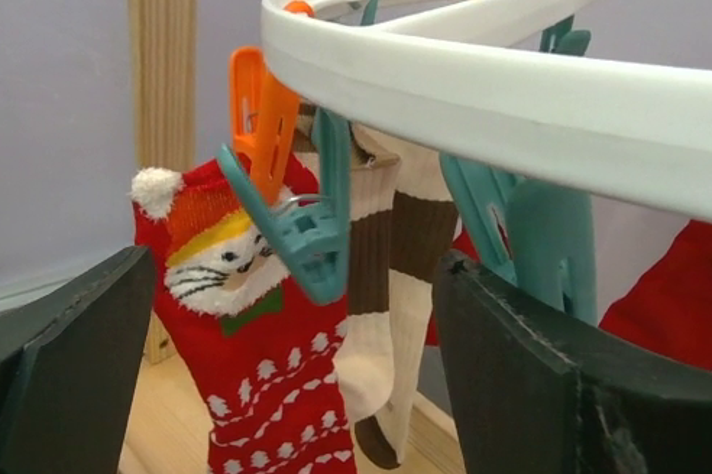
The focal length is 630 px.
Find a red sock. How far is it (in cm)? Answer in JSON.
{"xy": [255, 337], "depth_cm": 26.8}
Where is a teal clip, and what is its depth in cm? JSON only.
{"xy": [527, 214], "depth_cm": 13.2}
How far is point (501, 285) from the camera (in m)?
0.116
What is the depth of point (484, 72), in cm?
9.7
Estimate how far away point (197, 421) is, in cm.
55.9
